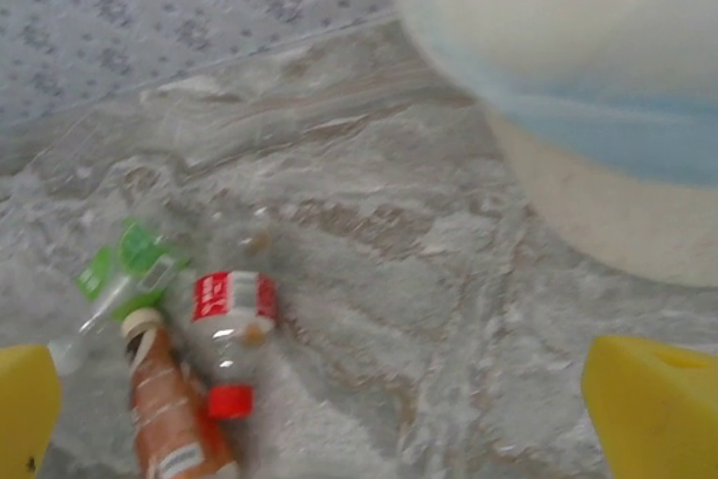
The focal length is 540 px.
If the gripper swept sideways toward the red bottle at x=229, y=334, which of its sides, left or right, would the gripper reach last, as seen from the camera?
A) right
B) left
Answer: B)
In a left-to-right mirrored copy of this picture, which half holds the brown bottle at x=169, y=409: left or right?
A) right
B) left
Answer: A)
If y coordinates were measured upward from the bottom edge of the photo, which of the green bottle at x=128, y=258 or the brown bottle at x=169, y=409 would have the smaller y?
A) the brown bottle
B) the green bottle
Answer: A)
